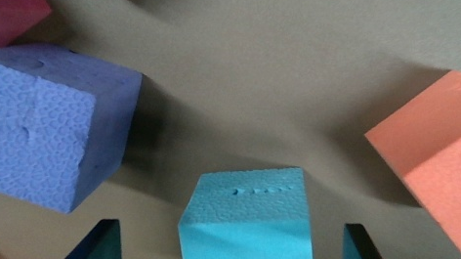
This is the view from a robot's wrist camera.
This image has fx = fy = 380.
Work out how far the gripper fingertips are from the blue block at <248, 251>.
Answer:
approx 1.0 centimeters
